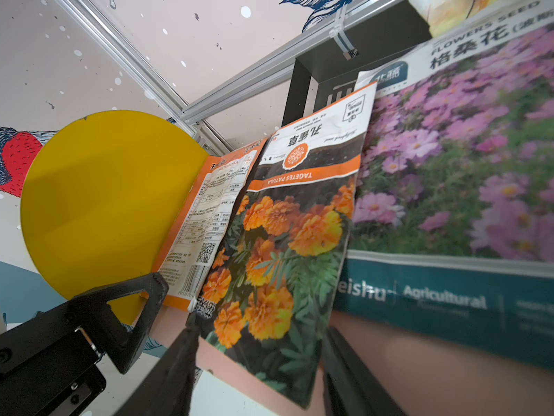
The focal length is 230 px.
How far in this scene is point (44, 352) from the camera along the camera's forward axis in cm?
14.1

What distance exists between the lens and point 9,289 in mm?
415

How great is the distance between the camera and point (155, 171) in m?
0.25

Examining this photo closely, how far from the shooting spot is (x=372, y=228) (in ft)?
0.38

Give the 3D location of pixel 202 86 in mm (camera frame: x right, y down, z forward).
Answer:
(-172, -258, 517)

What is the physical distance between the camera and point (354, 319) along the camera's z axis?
105mm

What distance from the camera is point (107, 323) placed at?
0.550ft

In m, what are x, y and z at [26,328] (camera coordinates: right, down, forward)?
(-0.161, 0.072, 0.136)

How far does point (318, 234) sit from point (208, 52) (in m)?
0.46

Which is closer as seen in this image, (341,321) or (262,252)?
(341,321)

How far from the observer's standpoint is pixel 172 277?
0.665 ft

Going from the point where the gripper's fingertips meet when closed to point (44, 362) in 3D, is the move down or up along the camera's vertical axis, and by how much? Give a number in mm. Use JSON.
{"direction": "down", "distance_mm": 44}

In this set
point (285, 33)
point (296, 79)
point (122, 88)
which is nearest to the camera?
point (296, 79)

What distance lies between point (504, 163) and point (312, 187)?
0.08 meters

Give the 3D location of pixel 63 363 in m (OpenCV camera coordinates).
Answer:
(-0.147, 0.099, 0.148)

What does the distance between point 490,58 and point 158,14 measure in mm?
508

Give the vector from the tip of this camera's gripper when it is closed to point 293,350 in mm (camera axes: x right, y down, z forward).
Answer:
(15, 8, 8)

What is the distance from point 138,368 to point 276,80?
720 millimetres

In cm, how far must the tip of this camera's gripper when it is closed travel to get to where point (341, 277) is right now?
4.7

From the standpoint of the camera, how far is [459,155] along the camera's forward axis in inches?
4.14

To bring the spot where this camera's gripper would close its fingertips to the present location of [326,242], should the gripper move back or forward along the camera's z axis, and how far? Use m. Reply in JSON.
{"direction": "forward", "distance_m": 0.027}

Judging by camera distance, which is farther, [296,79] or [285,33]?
[285,33]

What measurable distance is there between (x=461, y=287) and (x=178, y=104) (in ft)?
2.15

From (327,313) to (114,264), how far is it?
201 mm

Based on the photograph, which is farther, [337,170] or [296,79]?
[296,79]

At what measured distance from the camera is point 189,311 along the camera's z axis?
16.3cm

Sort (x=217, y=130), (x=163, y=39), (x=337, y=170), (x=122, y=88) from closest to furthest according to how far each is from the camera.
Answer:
1. (x=337, y=170)
2. (x=163, y=39)
3. (x=122, y=88)
4. (x=217, y=130)
